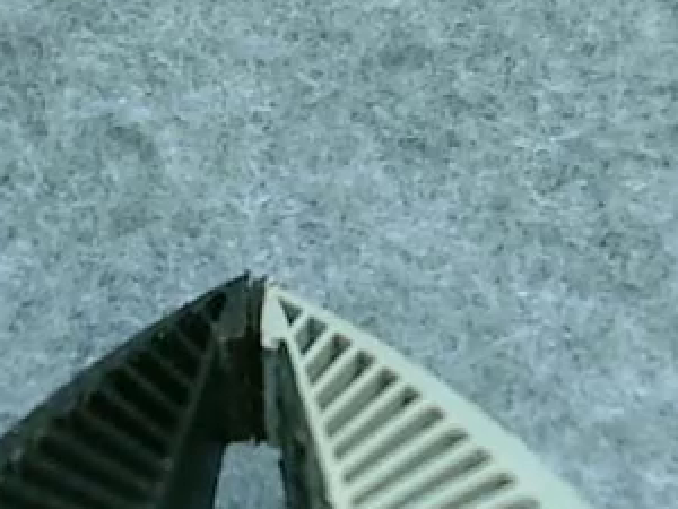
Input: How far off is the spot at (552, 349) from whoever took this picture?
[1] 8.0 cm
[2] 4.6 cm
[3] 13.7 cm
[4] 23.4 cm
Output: 3
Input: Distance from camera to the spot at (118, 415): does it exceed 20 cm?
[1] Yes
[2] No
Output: 2
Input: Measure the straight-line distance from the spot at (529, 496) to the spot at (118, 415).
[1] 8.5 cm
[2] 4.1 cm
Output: 2
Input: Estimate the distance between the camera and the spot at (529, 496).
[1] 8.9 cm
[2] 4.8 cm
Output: 1
